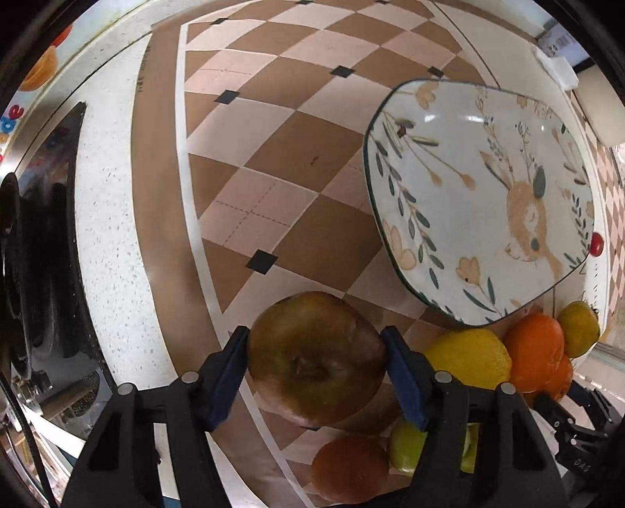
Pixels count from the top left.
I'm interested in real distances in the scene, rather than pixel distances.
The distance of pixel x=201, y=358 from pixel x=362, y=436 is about 129 mm.
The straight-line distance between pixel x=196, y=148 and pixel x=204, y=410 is 149 mm.
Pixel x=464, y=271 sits 131 mm from the camera.
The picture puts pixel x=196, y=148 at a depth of 131 mm.
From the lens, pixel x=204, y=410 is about 61 mm away.
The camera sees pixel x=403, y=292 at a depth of 141 mm.
